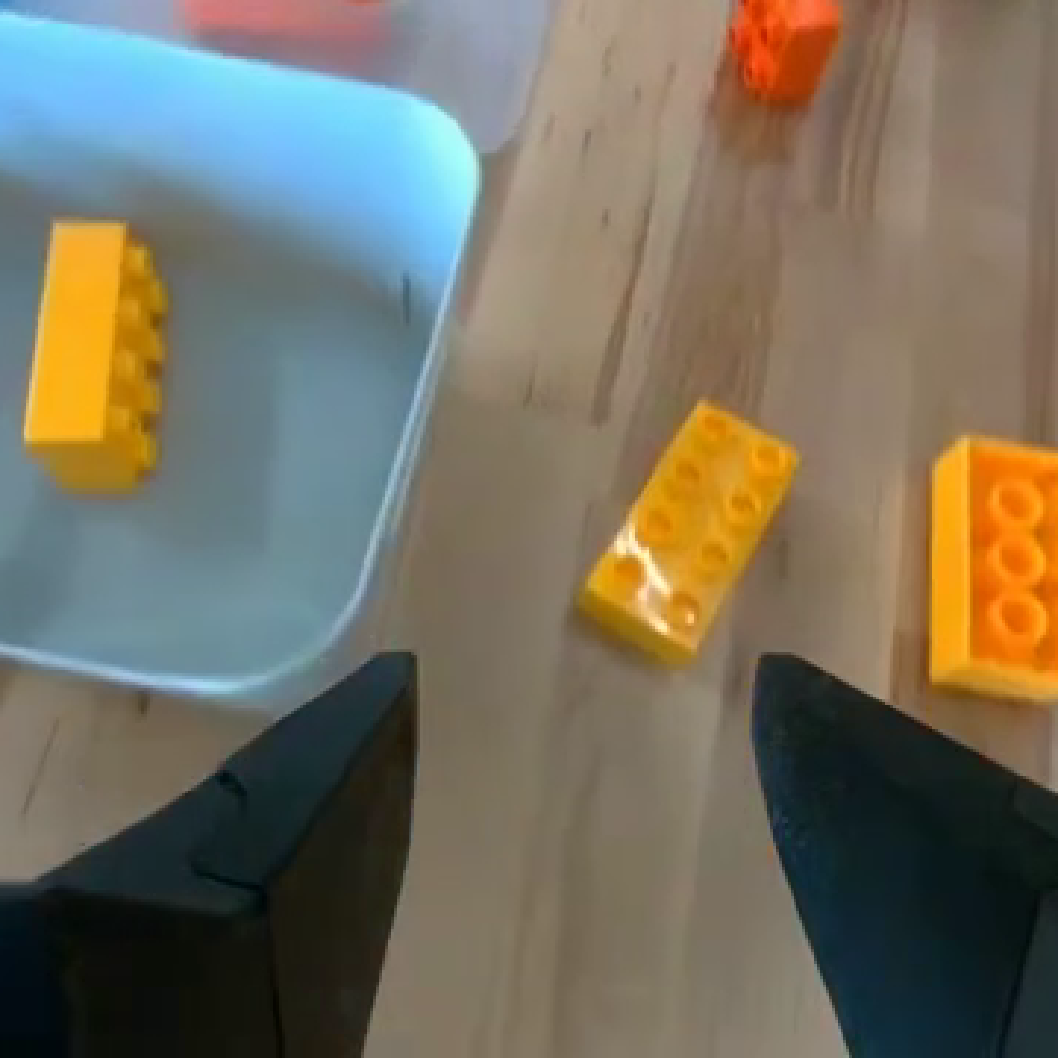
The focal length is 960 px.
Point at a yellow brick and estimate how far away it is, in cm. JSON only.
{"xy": [95, 351], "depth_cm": 23.8}
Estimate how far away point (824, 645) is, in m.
0.25
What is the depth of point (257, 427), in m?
0.26
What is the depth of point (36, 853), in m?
0.22
